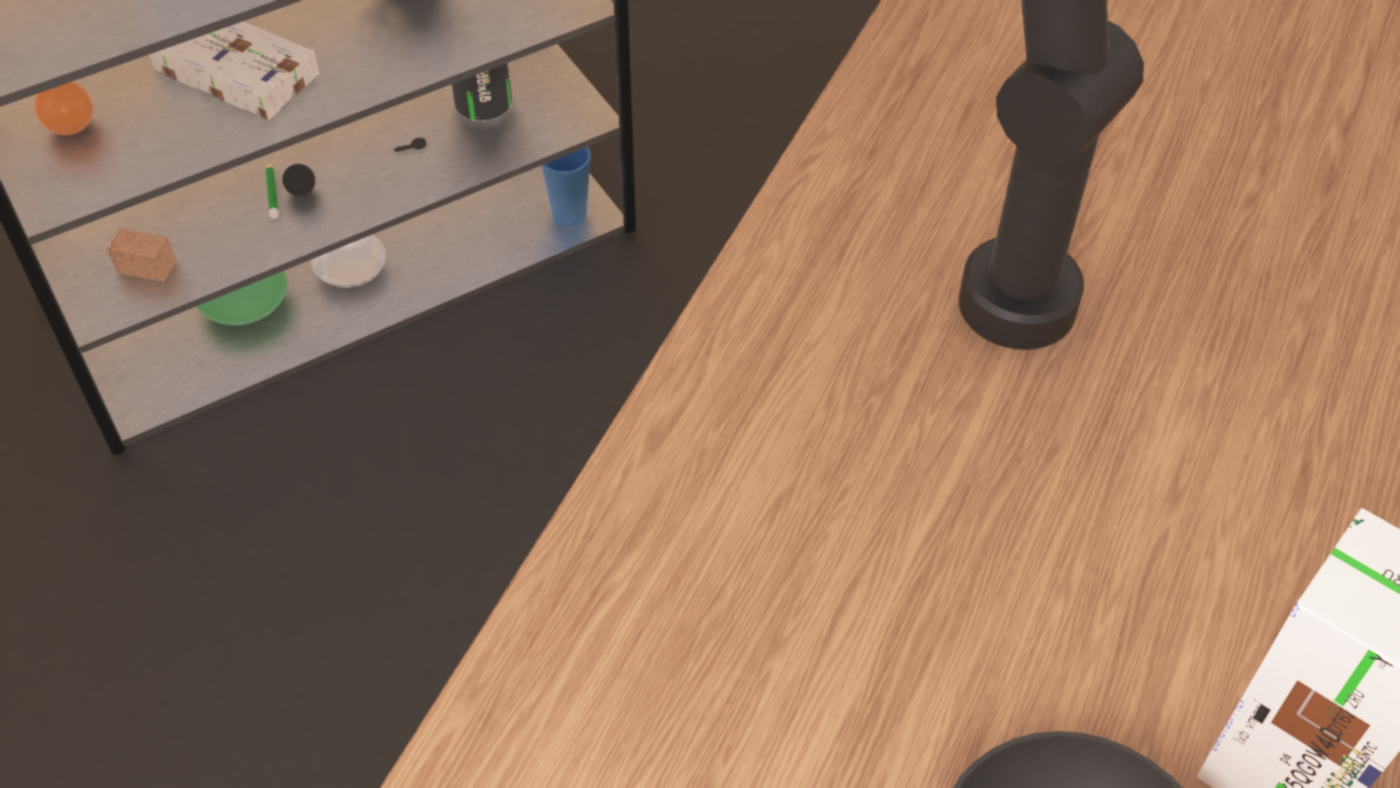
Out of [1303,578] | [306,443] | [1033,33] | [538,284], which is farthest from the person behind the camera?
[538,284]

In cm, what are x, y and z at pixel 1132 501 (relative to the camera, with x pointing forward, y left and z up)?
(101.4, -27.2, -6.8)

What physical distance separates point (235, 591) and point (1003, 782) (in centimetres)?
120.2

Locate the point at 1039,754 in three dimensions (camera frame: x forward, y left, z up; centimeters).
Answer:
(87.6, -18.4, -19.6)

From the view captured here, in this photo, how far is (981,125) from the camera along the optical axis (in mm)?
1226

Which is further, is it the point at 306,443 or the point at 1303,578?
the point at 306,443

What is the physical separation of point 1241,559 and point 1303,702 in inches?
8.00

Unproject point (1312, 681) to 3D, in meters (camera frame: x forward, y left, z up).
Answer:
(0.779, -0.296, -0.139)

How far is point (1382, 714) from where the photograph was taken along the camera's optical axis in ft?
2.496

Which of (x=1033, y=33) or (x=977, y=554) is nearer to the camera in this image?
(x=1033, y=33)

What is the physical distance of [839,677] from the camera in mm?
936

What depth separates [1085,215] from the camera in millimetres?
1168

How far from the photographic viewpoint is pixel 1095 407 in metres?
1.060

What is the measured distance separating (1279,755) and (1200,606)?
0.145 m

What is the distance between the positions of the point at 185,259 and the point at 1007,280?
3.866 feet

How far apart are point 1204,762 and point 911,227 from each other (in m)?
0.441

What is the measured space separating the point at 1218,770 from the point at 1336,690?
128 millimetres

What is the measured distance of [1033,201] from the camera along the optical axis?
1.002 m

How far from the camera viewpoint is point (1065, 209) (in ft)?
3.299

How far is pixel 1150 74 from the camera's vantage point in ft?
4.143

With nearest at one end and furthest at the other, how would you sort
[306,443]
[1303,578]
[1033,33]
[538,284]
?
[1033,33] → [1303,578] → [306,443] → [538,284]

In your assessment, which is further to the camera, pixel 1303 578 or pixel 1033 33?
pixel 1303 578

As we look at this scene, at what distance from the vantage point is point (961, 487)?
1.020m
